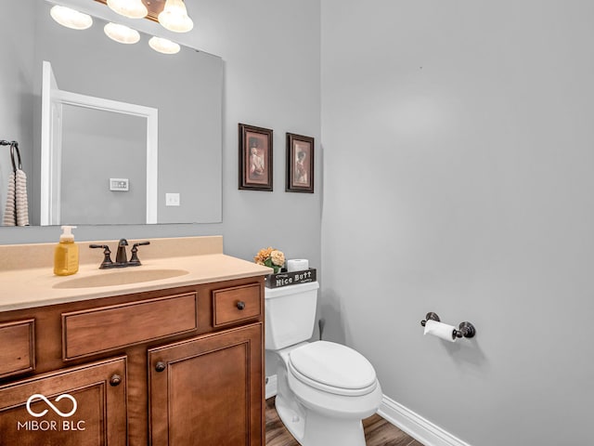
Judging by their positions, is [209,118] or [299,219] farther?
[299,219]

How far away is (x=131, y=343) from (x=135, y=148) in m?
0.94

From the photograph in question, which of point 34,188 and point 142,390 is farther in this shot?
point 34,188

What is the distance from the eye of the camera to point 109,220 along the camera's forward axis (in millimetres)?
1421

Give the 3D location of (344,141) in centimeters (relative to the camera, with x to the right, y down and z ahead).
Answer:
(31, -53, 201)

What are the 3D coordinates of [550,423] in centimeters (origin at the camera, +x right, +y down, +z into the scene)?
(96, 75, 117)

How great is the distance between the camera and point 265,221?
1913 mm

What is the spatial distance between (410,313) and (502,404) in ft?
1.69

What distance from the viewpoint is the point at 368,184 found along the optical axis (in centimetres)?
185

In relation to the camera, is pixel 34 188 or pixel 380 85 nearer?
pixel 34 188

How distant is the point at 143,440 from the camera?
0.98 m

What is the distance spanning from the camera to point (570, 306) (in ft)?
3.70

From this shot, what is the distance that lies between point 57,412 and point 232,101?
155 cm

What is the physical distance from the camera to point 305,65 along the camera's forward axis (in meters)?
2.09

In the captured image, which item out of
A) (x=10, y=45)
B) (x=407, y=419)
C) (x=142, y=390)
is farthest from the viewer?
(x=407, y=419)

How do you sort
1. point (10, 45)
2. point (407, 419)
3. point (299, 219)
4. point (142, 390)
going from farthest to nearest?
point (299, 219), point (407, 419), point (10, 45), point (142, 390)

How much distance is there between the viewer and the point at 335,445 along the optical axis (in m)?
1.37

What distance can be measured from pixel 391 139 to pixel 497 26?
640 mm

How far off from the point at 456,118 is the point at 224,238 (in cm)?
133

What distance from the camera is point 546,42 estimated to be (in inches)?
46.0

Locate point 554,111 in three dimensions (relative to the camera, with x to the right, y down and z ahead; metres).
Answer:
(0.96, -0.41, 1.15)

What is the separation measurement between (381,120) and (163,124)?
118cm

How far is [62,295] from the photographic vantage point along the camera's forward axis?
2.78 feet
